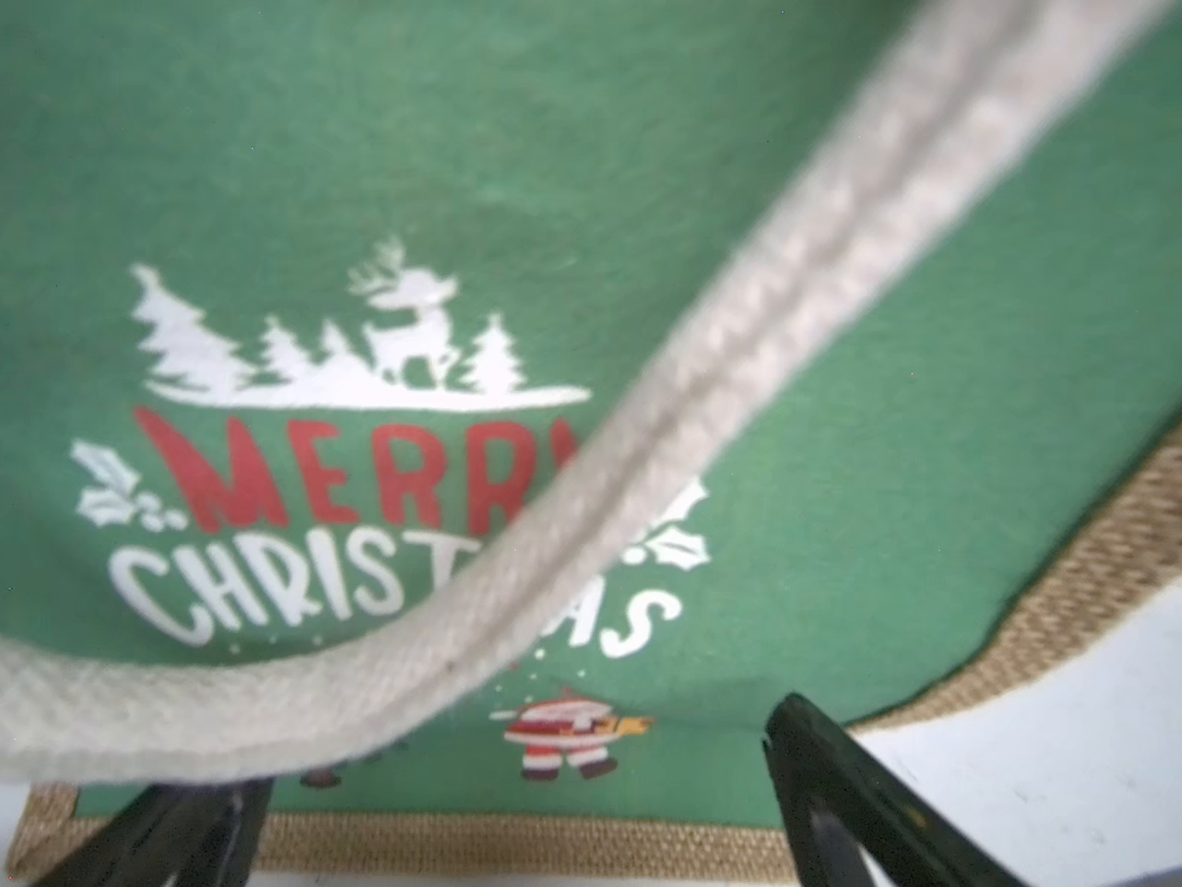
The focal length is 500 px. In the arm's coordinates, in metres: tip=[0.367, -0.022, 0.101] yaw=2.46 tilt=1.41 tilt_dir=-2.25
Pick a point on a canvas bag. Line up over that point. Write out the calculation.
Canvas bag: at (352, 194)
Going straight down, the gripper lands at: (523, 868)
Gap right in the image ≈ -0.016 m
Gap up in the image ≈ 0.007 m
Image right, in the arm's axes = (cos(yaw), sin(yaw)) = (cos(2.46), sin(2.46)) = (-0.777, 0.630)
Image up, in the arm's axes = (-sin(yaw), cos(yaw)) = (-0.630, -0.777)
Move = gap right × image right + gap up × image up = -0.016 × (-0.777, 0.630) + 0.007 × (-0.630, -0.777) = (0.008, -0.016) m
Goal = tip + move = (0.367, -0.022) + (0.008, -0.016) = (0.375, -0.038) m
Length of the move = √(0.008² + (-0.016)²) = 0.018 m
Lined up already (within 0.02 m)? 0.018 < 0.02, so yes
